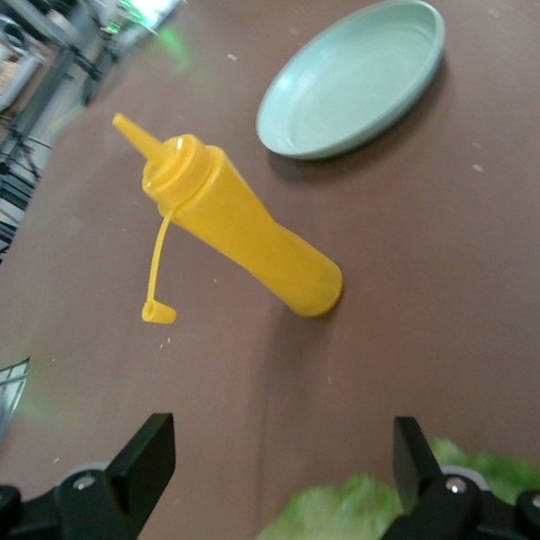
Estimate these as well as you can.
Input: How far from the tips of my gripper is the nozzle @ (141, 140)?
Output: roughly 15.1 centimeters
Input: To line the hand up with the mint-green plate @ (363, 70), how far left or right, and how far up or down?
Output: 6.2 centimeters right and 23.0 centimeters up in the gripper frame.
Input: Estimate the left/right move needed to align the gripper with the yellow squeeze bottle.
Output: Estimate: 4.9 centimeters left.
Input: Tell me whether the jaws would still fall short of the mint-green plate once pushed 70 centimeters along their axis.
Output: No.
Input: What is the remaining forward travel for the fingers to reach the yellow squeeze bottle?
Output: 6.1 centimeters along the approach axis.
